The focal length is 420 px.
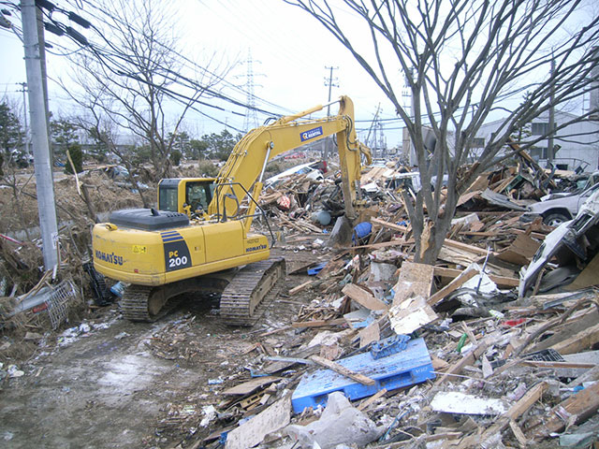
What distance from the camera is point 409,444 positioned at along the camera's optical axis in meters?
2.79

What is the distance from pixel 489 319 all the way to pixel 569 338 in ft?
3.95

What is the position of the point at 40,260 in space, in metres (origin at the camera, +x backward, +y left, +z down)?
(-8.02, 4.97, 0.69)

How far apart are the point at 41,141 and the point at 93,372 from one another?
4243 mm

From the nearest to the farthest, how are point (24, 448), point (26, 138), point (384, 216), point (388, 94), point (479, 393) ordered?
point (479, 393)
point (24, 448)
point (388, 94)
point (384, 216)
point (26, 138)

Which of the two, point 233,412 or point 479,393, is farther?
point 233,412

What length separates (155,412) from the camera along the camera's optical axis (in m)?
4.75

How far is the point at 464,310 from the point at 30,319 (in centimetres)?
662

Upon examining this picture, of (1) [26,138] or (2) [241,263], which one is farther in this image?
(1) [26,138]

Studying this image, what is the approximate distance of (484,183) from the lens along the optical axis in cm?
1264

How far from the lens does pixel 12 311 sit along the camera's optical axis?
6.60 meters

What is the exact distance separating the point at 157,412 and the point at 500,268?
5.42 m

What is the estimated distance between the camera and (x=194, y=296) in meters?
8.67

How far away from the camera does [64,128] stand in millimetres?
32500

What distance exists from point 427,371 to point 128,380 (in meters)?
3.88

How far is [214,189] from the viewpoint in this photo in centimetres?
830

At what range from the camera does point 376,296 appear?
6625 millimetres

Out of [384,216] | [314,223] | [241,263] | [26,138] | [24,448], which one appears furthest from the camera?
[26,138]

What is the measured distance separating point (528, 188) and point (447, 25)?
10473 mm

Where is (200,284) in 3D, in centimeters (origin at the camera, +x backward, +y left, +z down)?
(-766, 181, 111)

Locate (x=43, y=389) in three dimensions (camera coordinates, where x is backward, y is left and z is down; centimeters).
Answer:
(-530, 325, 209)

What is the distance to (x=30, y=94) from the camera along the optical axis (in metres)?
7.22

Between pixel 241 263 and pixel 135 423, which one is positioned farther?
pixel 241 263
